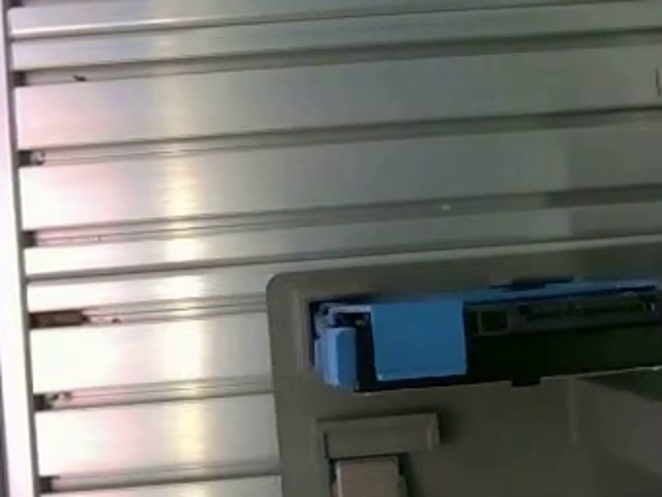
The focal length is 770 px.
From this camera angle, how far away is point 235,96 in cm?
38.2

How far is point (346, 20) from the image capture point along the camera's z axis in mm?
387

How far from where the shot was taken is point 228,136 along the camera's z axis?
15.04 inches

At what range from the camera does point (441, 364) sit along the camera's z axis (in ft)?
0.720

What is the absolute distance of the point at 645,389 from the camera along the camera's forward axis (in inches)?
14.93

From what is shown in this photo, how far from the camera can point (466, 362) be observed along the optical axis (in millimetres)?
224

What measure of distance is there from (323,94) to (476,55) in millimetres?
80

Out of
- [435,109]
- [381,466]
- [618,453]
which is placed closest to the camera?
[618,453]

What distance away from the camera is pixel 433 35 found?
0.388m

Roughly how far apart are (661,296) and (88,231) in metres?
0.262

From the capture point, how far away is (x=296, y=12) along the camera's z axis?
0.387 meters

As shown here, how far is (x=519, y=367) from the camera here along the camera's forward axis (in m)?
0.226

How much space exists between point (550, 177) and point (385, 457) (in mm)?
160

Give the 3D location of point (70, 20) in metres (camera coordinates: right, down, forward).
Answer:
(-0.130, -0.114, 0.380)

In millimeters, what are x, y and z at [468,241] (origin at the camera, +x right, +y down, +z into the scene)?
(68, -3, 384)

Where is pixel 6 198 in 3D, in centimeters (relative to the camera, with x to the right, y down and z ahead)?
(-15.9, -2.4, 37.2)

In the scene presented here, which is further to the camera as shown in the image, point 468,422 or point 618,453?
point 468,422

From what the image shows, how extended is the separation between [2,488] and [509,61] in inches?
12.91

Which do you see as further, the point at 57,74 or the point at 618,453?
the point at 57,74

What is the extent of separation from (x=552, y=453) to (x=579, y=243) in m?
0.104

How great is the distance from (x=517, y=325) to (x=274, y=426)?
0.594 ft

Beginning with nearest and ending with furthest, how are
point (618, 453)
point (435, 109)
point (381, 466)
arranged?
point (618, 453) < point (381, 466) < point (435, 109)
